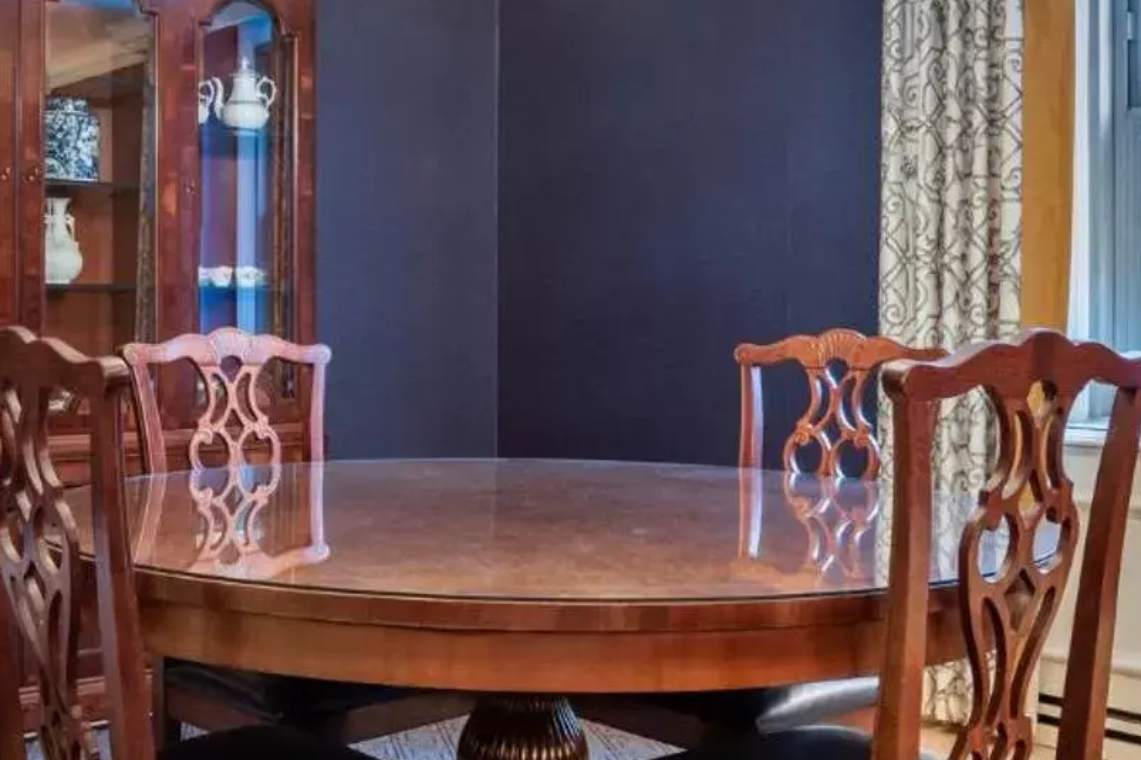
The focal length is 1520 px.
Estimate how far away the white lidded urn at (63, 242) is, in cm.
388.9
